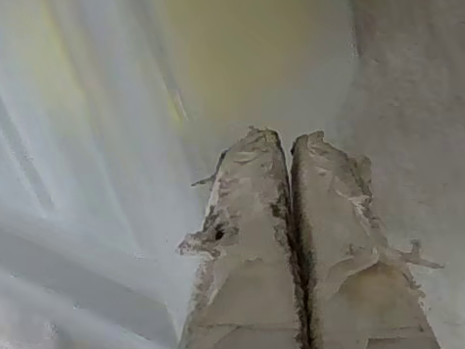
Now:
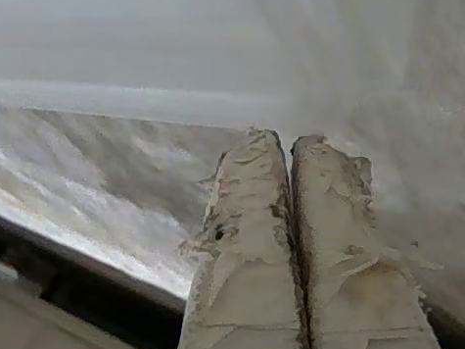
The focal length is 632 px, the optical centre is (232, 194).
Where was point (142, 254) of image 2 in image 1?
[6, 347]
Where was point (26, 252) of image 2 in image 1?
out of view
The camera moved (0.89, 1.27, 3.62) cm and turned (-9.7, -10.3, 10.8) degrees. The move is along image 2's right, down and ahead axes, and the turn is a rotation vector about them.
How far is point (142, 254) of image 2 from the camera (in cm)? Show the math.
Match in image 1: (6, 347)
Lens distortion: small
With the camera's turn undone = (6, 347) rotated by (9.7, 10.3, -10.8) degrees = (152, 260)
Shift in x = 152 - 142 = 10 px
Pixels from centre = 152 - 232 = -80 px
Depth = (focal length · move right - pixels from centre · move ahead) / shift = (632 · 0.89 - (-80) · 3.62) / 10 = (562.48 - (-289.6)) / 10 = 852.08 / 10 = 85.2 cm
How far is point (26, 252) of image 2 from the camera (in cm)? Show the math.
Match in image 1: out of view, so can't triangulate
Estimated depth ≈ 171.0 cm
